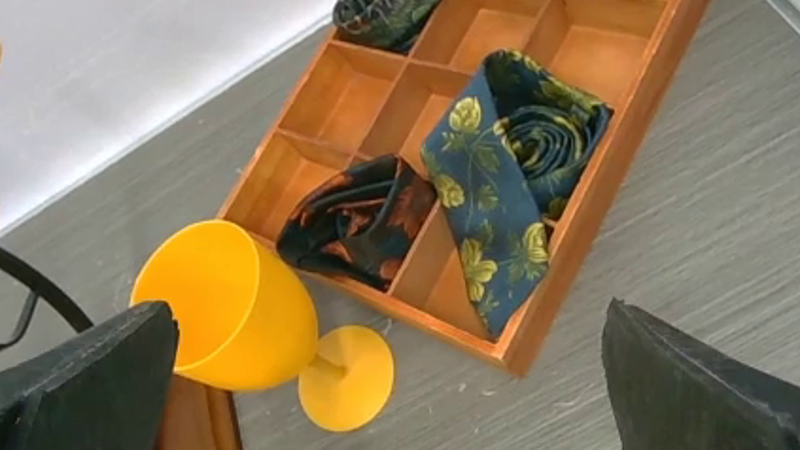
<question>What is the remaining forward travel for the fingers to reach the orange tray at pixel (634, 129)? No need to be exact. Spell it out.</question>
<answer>Twenty-seven centimetres.</answer>
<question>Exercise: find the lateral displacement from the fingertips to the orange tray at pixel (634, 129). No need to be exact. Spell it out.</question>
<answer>Fifteen centimetres to the right.</answer>
